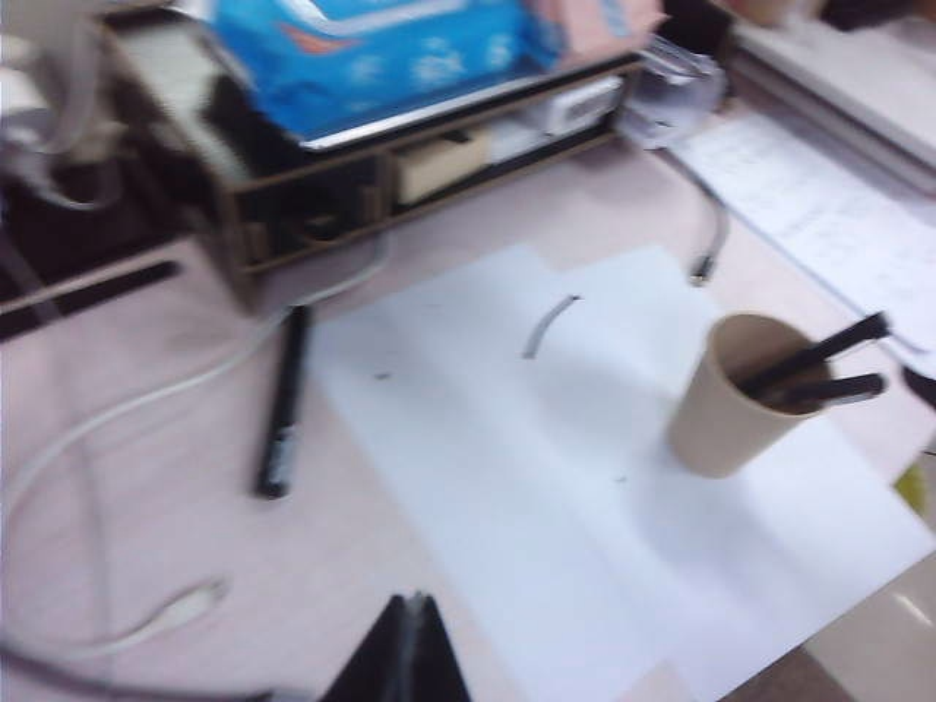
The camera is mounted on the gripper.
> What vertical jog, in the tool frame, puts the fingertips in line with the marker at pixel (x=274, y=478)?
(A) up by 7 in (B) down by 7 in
(B)
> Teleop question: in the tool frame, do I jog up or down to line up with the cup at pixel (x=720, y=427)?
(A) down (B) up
(A)
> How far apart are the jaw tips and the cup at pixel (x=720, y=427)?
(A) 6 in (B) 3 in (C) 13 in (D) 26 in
(C)
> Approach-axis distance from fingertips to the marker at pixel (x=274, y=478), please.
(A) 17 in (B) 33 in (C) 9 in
(C)
